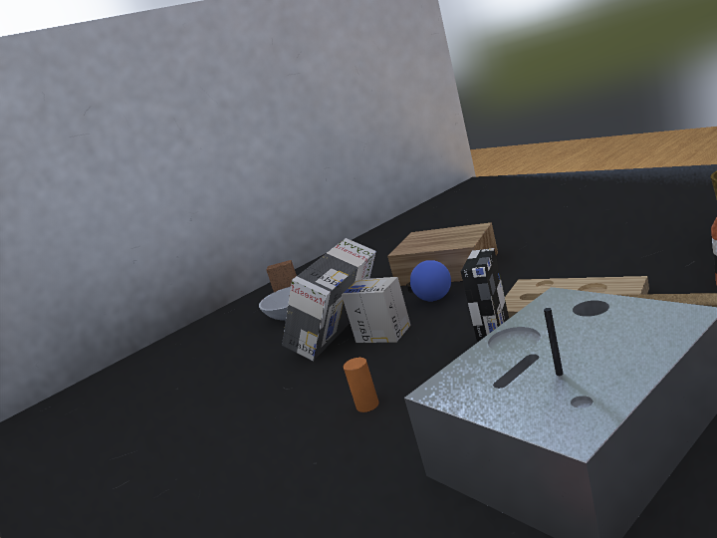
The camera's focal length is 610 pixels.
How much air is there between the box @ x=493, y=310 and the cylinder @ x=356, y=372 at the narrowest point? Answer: 12.0 cm
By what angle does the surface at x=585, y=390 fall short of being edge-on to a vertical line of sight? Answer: 90°
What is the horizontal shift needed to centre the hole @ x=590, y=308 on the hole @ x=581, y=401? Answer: 13.9 cm
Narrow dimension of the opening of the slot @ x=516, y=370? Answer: 1.1 cm
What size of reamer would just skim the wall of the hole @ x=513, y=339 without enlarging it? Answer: 4.3 cm
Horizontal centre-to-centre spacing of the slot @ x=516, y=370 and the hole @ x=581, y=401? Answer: 6.5 cm
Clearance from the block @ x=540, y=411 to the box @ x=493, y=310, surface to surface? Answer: 5.5 cm
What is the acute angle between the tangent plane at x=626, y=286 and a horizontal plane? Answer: 0°
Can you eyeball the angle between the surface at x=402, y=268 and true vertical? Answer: 0°
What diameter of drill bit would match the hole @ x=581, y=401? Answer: 1.4 cm
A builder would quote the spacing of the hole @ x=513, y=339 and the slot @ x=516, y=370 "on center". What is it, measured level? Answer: 5.1 cm
